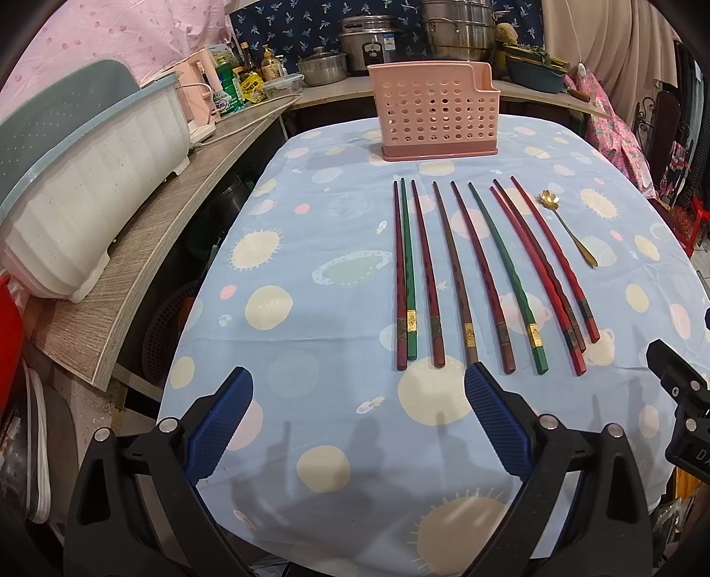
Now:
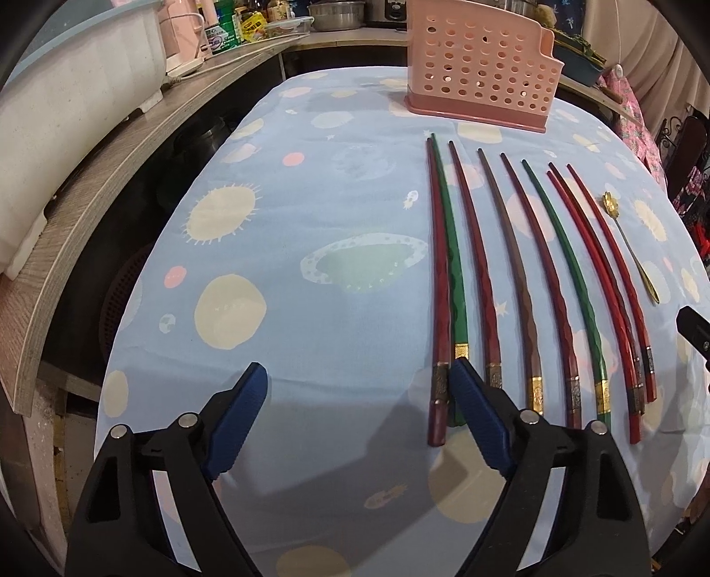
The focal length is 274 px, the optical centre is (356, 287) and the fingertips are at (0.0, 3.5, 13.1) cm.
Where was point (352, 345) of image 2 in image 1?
[346, 315]
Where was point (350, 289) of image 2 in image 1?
[343, 285]
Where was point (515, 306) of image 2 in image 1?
[453, 283]
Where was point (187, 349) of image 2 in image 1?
[240, 333]
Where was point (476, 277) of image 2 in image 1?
[424, 270]
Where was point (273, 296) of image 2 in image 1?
[296, 294]
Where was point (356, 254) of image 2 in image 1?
[346, 265]
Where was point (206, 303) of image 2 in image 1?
[253, 304]
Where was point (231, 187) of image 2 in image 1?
[260, 232]
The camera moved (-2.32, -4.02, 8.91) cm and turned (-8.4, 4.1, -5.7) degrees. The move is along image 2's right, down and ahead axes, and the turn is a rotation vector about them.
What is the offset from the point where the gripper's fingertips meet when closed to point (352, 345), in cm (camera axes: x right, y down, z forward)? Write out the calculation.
Match in image 1: (346, 315)
Lens distortion: small
Corrected for the turn = (346, 315) rotated by (8.4, -4.1, 5.7) degrees = (326, 273)
Disparity in y = 273 - 345 = -72 px
Pixels from centre = 273 - 287 = -14 px
Depth = (focal length * move down - pixels from centre * move ahead) / disparity = (274 * (-4.02) - (-14) * 8.91) / (-72) = (-1101.48 - (-124.74)) / (-72) = -976.74 / (-72) = 13.6 cm
Right of the camera = (x - centre x) * depth / focal length = (352 - 356) * 13.6 / 274 = -0.2 cm
Down from the camera = (y - centre y) * depth / focal length = (345 - 287) * 13.6 / 274 = 2.9 cm
From the fingertips = (right, down, depth) - fingertips = (-0.2, 2.9, 13.6) - (0.0, 3.5, 13.1) = (-0.2, -0.6, 0.5) cm
Would the fingertips close on that exact spot? maybe
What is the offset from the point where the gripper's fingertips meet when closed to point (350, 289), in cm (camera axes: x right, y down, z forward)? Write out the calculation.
Match in image 1: (343, 285)
Lens distortion: small
Corrected for the turn = (343, 285) rotated by (8.4, -4.1, 5.7) degrees = (325, 242)
Disparity in y = 242 - 289 = -47 px
Pixels from centre = 242 - 287 = -45 px
Depth = (focal length * move down - pixels from centre * move ahead) / disparity = (274 * (-4.02) - (-45) * 8.91) / (-47) = (-1101.48 - (-400.95)) / (-47) = -700.53 / (-47) = 14.9 cm
Right of the camera = (x - centre x) * depth / focal length = (350 - 356) * 14.9 / 274 = -0.3 cm
Down from the camera = (y - centre y) * depth / focal length = (289 - 287) * 14.9 / 274 = 0.1 cm
From the fingertips = (right, down, depth) - fingertips = (-0.3, 0.1, 14.9) - (0.0, 3.5, 13.1) = (-0.3, -3.4, 1.8) cm
Would the fingertips close on that exact spot? no
